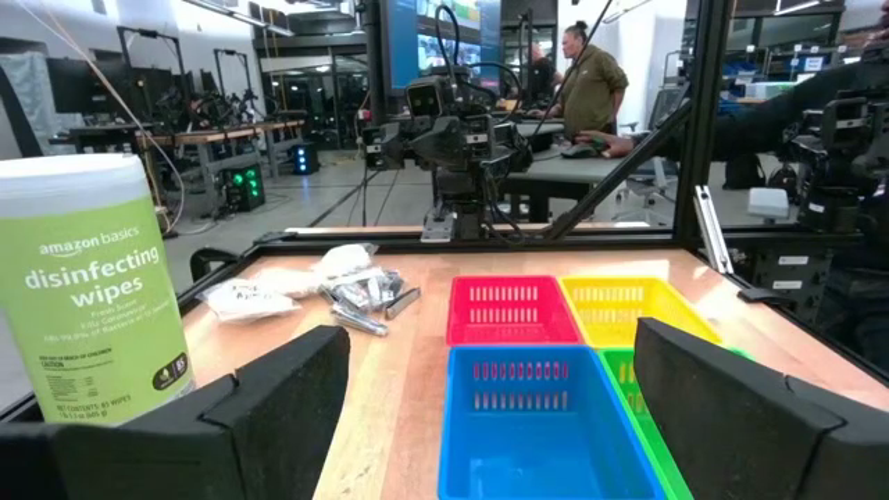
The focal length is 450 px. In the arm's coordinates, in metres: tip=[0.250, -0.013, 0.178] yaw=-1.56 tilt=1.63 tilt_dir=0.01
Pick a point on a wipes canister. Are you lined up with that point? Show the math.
Wipes canister: at (90, 284)
Where the gripper would land if lowered vertically: below the picture
Offset right in the picture ~ -0.272 m
Offset up in the picture ~ 0.202 m
Picture right, in the arm's axes = (cos(yaw), sin(yaw)) = (cos(-1.56), sin(-1.56)) = (0.011, -1.000)
Picture up, in the arm's axes = (-sin(yaw), cos(yaw)) = (1.000, 0.011)
Move = offset right * picture right + offset up * picture up = -0.272 * (0.011, -1.000) + 0.202 * (1.000, 0.011) = (0.199, 0.274) m
New position = tip + move = (0.250, -0.013) + (0.199, 0.274) = (0.449, 0.261) m
Length of the move = sqrt(0.199**2 + 0.274**2) = 0.339 m
Lined up (within 0.02 m)? 0.339 >= 0.02, so no
